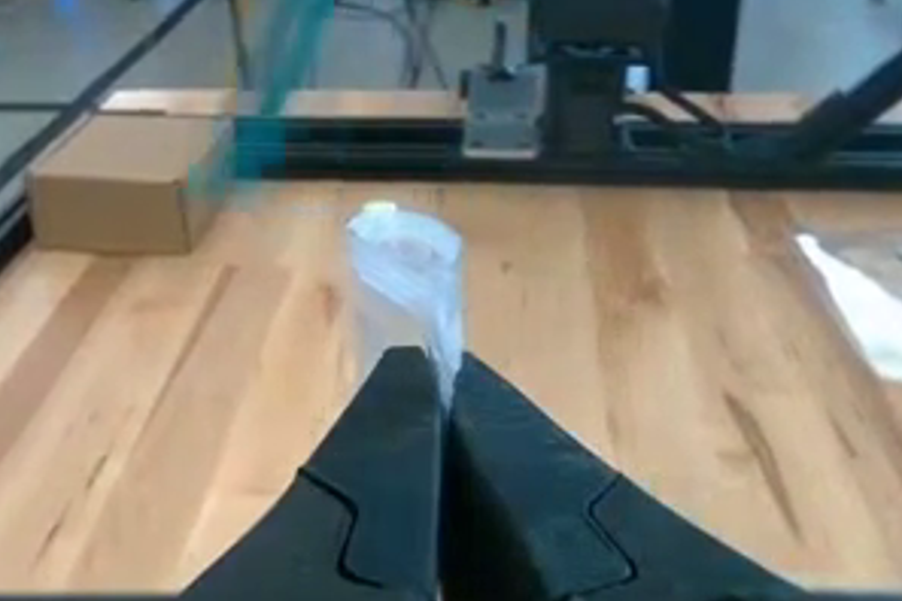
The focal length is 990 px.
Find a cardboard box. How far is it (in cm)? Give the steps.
Pixel: (129, 192)
Endpoints: (28, 185), (220, 185)
Size in the image = 220 - 28 = 192 px
Physical size ≈ 12.1 cm
Depth = focal length · physical size / size in the image = 990 · 12.1 / 192 = 62.4 cm
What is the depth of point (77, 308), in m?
0.571
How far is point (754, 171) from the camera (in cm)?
65.8
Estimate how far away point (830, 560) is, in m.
0.379
